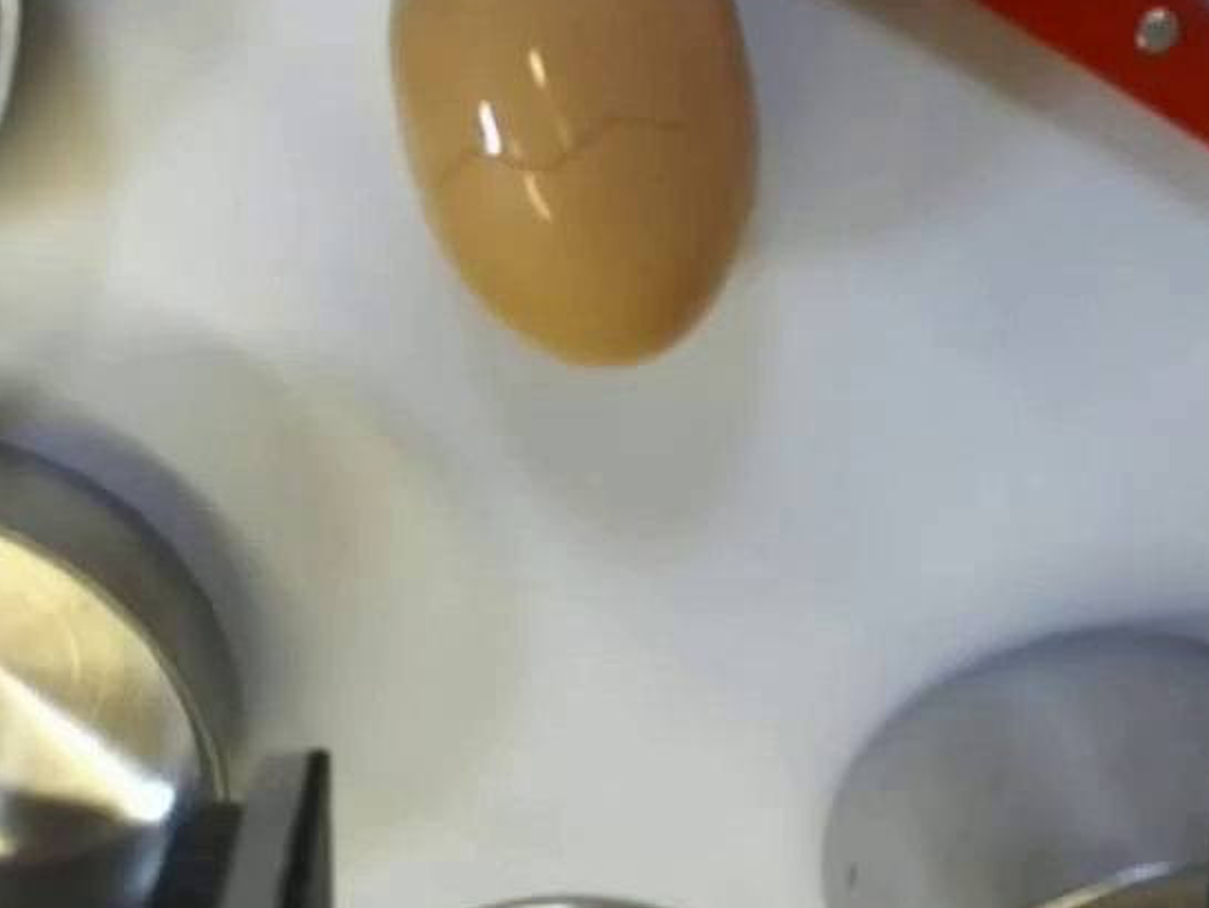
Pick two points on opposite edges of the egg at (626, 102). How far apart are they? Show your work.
Actual span ≈ 4.4 cm
Edges: (403, 147), (749, 78)
Span in pixels = √((749 - 403)² + (147 - 78)²) = 353 px
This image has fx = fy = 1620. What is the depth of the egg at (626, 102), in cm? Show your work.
Depth = focal length × actual span / span in pixels = 1620 × 4.4 / 353 = 20.2 cm
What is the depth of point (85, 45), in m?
0.24
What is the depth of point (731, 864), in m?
0.31
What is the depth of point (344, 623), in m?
0.29
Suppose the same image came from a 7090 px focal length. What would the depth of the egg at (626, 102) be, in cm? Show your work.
Depth = focal length × actual span / span in pixels = 7090 × 4.4 / 353 = 88.4 cm
